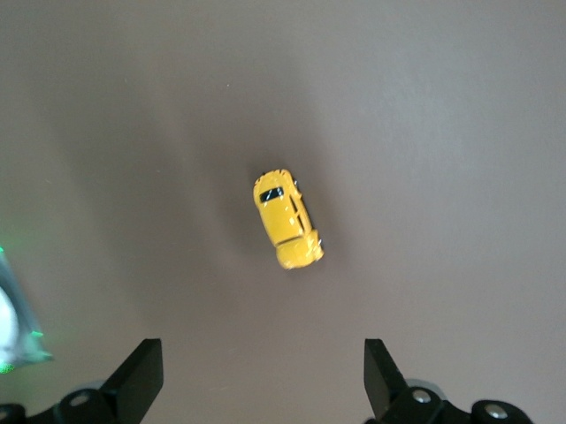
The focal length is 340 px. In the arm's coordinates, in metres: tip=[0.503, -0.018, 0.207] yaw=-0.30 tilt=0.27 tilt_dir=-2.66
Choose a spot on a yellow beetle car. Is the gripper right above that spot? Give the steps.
Yellow beetle car: at (292, 233)
Going straight down, the gripper lands at: (314, 218)
Error right in the picture ≈ -0.017 m
Error up in the picture ≈ -0.005 m
Picture right, in the arm's axes = (cos(yaw), sin(yaw)) = (cos(-0.30), sin(-0.30)) = (0.955, -0.296)
Picture up, in the arm's axes = (-sin(yaw), cos(yaw)) = (0.296, 0.955)
Move = error right × picture right + error up × picture up = -0.017 × (0.955, -0.296) + (-0.005) × (0.296, 0.955) = (-0.018, 0.000) m
New position = tip + move = (0.503, -0.018) + (-0.018, 0.000) = (0.485, -0.018) m
Length of the move = √((-0.018)² + 0.000²) = 0.018 m
Lined up (within 0.02 m)? 0.018 < 0.02, so yes
